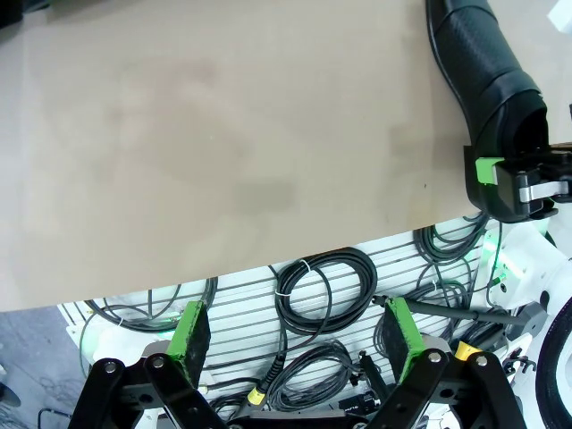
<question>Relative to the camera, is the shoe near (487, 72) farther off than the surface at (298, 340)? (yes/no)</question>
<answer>No</answer>
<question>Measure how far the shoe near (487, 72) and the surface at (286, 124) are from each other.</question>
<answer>Around 7.4 in</answer>
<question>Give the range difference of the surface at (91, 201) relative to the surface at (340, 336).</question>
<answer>Around -13.3 in</answer>
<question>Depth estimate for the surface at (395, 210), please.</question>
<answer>Around 13.1 in</answer>
